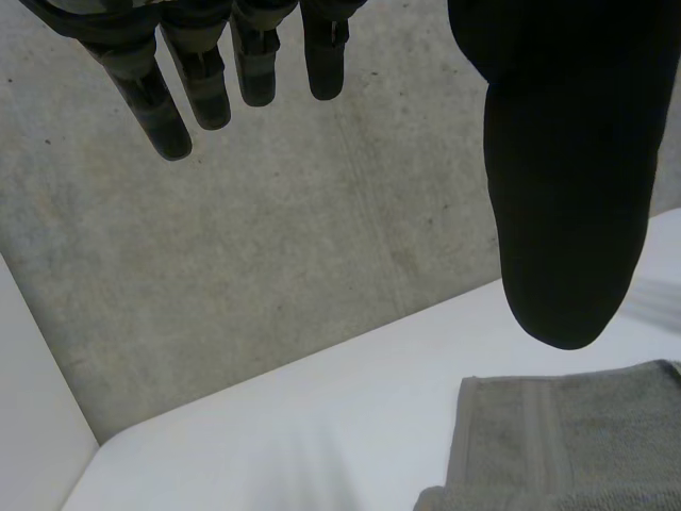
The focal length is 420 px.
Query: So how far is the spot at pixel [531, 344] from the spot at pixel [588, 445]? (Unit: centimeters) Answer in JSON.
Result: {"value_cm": 19.6}
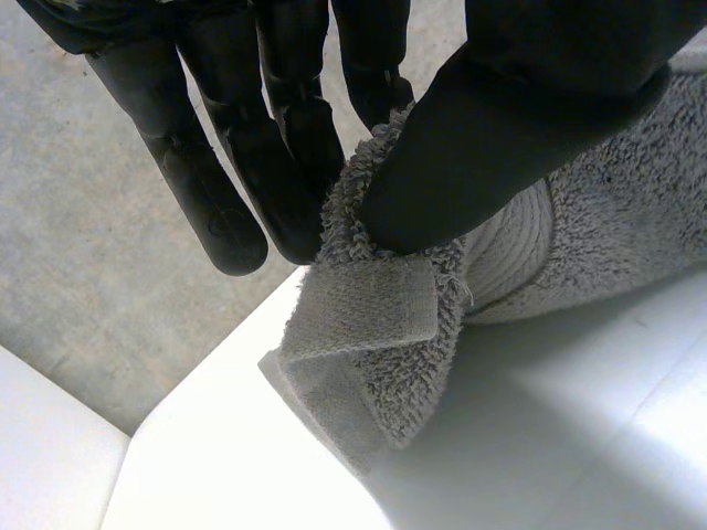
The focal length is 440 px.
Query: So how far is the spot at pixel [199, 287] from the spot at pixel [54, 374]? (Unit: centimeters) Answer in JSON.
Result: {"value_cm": 22.2}
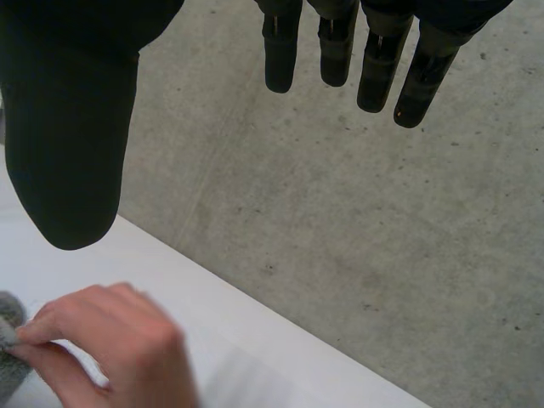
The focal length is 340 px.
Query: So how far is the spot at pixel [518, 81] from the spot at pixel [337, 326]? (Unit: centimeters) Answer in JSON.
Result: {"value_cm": 54.0}
